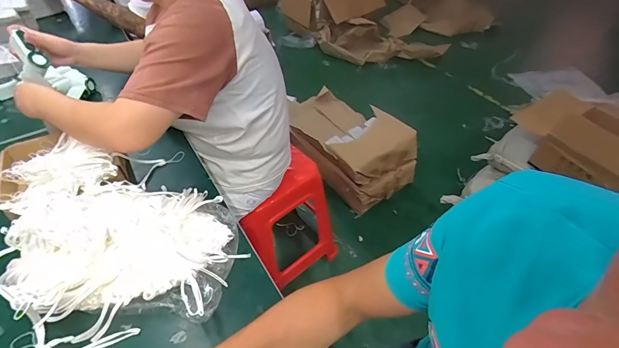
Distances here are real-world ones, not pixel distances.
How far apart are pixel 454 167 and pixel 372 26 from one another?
4.212 ft

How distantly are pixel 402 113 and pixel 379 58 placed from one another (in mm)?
565

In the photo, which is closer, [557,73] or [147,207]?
[147,207]

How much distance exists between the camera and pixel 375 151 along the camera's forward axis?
1301 millimetres

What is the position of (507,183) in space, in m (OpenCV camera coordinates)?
(0.171, 0.008, 0.295)

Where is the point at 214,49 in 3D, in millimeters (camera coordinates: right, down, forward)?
(-171, -225, 617)

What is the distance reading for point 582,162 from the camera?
1.041 meters

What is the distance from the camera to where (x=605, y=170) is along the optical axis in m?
1.006

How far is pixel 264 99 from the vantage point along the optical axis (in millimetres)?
757

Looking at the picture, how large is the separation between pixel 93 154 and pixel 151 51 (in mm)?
220

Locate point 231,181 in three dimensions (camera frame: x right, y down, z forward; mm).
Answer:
(-191, 19, 844)

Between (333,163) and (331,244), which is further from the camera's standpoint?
(333,163)

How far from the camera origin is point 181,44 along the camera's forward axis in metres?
0.576

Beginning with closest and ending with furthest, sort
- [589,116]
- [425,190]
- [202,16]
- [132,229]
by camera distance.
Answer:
[132,229] < [202,16] < [589,116] < [425,190]

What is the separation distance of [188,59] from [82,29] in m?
1.019

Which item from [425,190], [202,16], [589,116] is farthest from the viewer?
[425,190]

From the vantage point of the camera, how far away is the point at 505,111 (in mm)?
1884

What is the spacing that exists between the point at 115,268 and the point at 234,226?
0.186m

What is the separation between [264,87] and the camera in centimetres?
74.3

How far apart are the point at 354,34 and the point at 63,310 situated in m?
2.280

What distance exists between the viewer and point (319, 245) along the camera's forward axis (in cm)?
121.9

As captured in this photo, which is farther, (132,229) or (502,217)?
(132,229)

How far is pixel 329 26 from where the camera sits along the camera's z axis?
2329 mm
